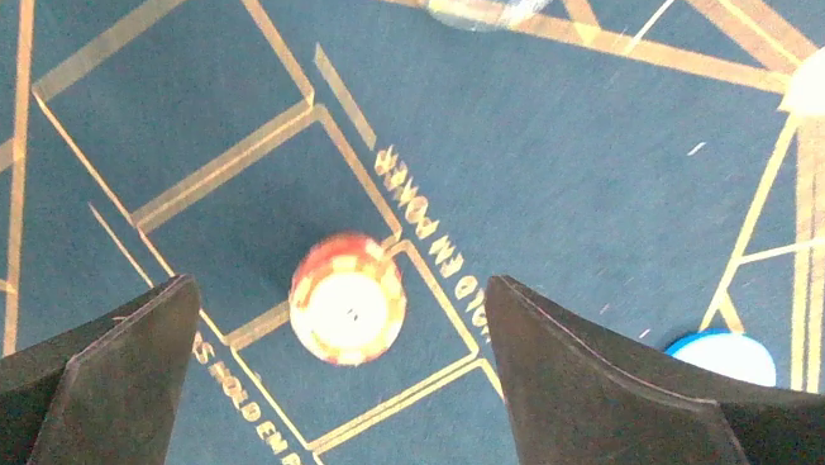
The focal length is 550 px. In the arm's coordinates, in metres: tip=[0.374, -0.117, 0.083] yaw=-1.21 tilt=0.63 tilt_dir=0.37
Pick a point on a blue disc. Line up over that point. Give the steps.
Blue disc: at (729, 356)
Going straight down, the gripper lands at: (347, 217)
Gap right in the picture ≈ 0.161 m
Gap up in the picture ≈ -0.058 m
Picture right, in the arm's axes = (cos(yaw), sin(yaw)) = (cos(-1.21), sin(-1.21)) = (0.353, -0.936)
Picture up, in the arm's axes = (-sin(yaw), cos(yaw)) = (0.936, 0.353)
Move = gap right · picture right + gap up · picture up = 0.161 · (0.353, -0.936) + (-0.058) · (0.936, 0.353) = (0.003, -0.171) m
Goal = tip + move = (0.374, -0.117) + (0.003, -0.171) = (0.377, -0.288) m
Distance to move = √(0.003² + (-0.171)²) = 0.171 m
Lined up already (within 0.02 m)? 0.171 ≥ 0.02, so no
